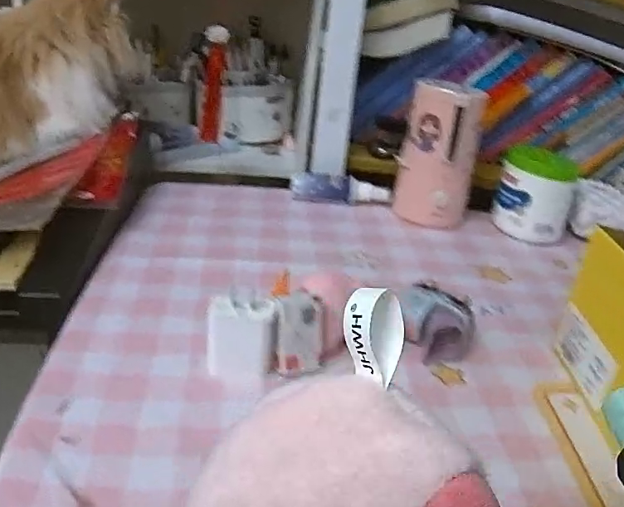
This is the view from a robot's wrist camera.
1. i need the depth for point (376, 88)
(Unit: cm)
80.8 cm
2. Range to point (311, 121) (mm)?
775 mm
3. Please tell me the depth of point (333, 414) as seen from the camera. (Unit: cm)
11.1 cm
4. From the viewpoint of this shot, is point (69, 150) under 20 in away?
no
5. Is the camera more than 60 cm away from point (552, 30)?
yes
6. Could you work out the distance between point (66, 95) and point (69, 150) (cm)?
6.6 cm
